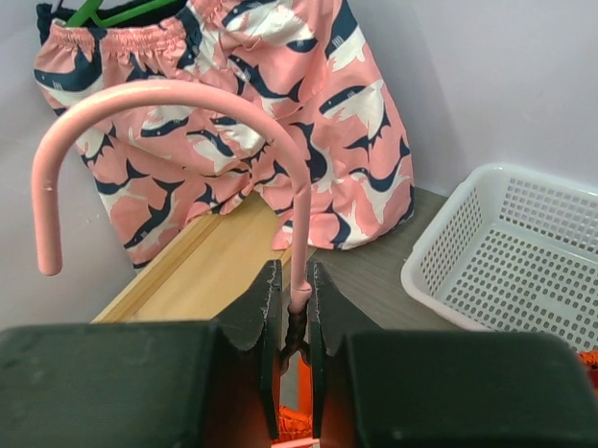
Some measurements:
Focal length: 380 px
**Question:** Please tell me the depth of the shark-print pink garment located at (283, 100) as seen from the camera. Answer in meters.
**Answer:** around 0.508 m

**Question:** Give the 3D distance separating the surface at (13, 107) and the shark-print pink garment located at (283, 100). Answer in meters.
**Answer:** around 0.361 m

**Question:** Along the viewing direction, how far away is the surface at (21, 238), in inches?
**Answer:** around 22.6 in

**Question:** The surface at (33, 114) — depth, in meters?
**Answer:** around 0.520 m

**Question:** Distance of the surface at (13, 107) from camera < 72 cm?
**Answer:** yes

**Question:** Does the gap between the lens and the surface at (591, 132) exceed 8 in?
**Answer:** yes

